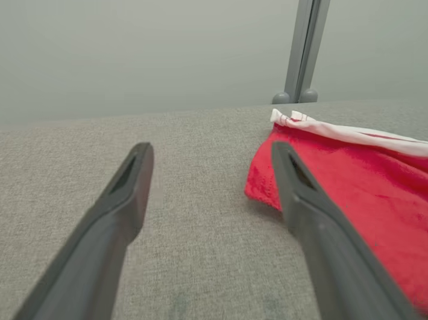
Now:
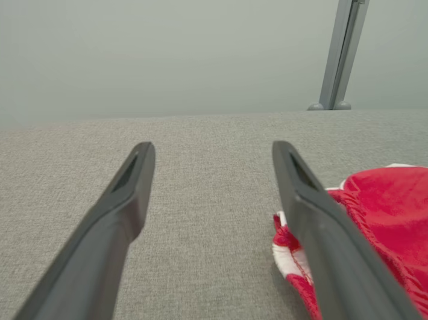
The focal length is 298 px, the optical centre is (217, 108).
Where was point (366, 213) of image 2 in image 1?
hidden
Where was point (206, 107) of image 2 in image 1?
[162, 101]
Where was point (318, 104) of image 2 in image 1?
[284, 93]
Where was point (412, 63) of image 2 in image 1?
[379, 47]
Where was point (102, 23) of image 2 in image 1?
[30, 7]
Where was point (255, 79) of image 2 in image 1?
[214, 67]
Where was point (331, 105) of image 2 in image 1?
[297, 94]
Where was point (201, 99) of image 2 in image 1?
[156, 92]
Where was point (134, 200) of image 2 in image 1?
on the gripper
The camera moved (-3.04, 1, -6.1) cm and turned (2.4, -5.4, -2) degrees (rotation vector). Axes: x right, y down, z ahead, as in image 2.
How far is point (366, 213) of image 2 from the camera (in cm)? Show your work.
In image 1: hidden, so can't triangulate
Depth by eye ≈ 18.4 cm
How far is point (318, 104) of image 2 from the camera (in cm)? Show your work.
In image 1: (284, 93)
Lens distortion: small
With the camera's turn undone = (284, 93) rotated by (-2.4, 5.4, 2) degrees = (314, 108)
Shift in x = 314 - 318 = -4 px, too small to triangulate
Depth by eye ≈ 71.5 cm
